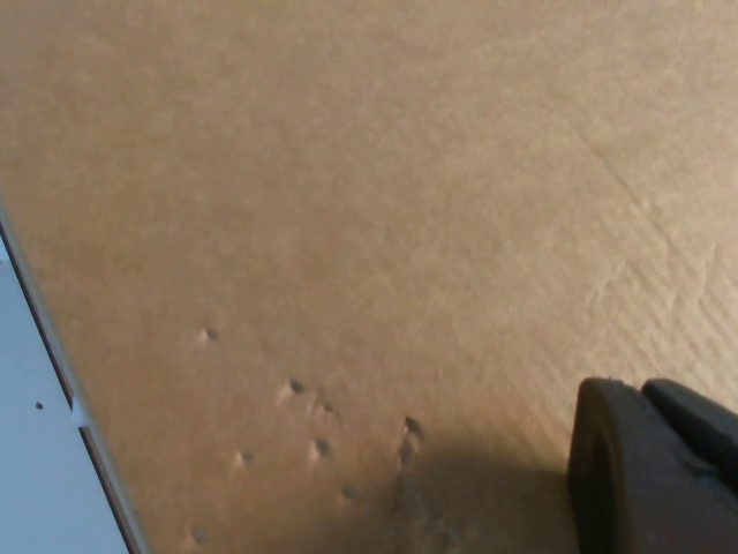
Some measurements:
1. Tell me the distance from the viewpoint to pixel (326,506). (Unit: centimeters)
Estimated at 35.9 cm.
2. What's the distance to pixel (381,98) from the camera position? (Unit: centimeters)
Close to 48.7 cm.
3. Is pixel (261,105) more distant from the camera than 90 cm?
No
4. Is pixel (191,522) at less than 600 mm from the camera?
Yes
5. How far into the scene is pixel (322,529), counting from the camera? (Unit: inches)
Estimated at 13.9 in.
